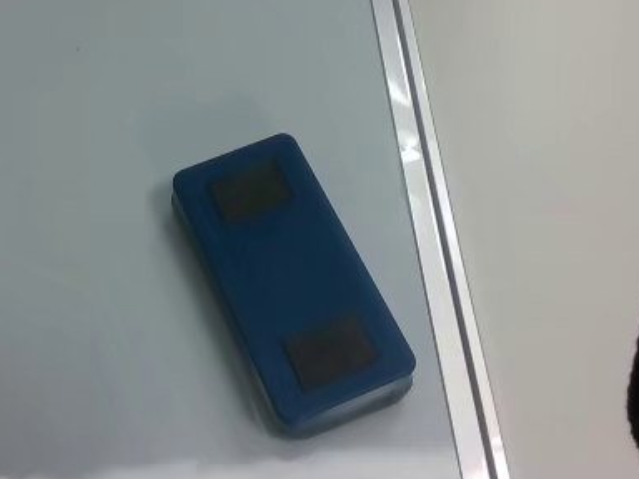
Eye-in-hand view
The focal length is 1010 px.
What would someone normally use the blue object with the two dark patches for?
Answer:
It is normally used for wiping marker off a whiteboard.
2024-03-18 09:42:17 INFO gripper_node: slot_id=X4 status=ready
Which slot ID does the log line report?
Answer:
The log line reports slot ID X4.
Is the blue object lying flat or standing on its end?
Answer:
Lying flat
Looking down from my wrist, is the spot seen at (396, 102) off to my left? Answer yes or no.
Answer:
No.
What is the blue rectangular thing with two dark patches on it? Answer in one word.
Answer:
Eraser
